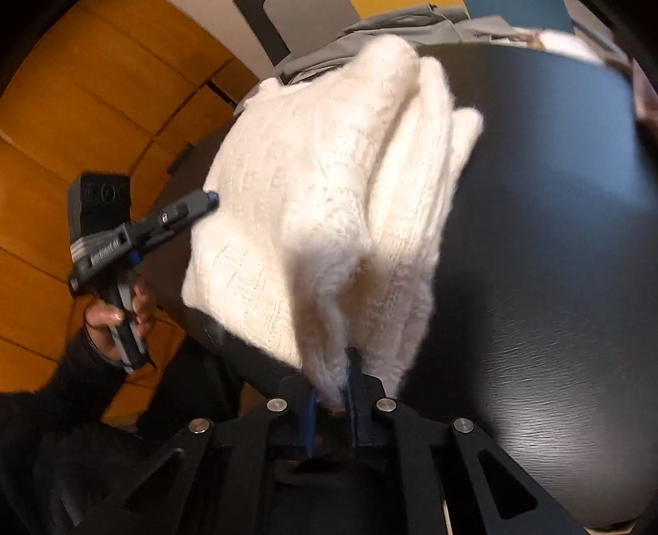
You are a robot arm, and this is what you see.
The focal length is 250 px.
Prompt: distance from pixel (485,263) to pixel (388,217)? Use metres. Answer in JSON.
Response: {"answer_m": 0.065}

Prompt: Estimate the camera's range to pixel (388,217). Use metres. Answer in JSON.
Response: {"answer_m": 0.128}

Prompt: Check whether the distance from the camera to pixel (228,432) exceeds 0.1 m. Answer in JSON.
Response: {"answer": false}

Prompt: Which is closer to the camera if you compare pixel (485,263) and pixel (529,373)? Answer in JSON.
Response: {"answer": "pixel (529,373)"}

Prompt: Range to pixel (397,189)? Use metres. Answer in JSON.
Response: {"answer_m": 0.127}

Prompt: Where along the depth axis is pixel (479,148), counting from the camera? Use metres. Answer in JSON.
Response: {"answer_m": 0.154}

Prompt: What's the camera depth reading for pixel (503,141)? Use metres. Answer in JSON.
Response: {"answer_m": 0.143}

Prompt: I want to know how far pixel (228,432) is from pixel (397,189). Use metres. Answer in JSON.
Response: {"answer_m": 0.136}

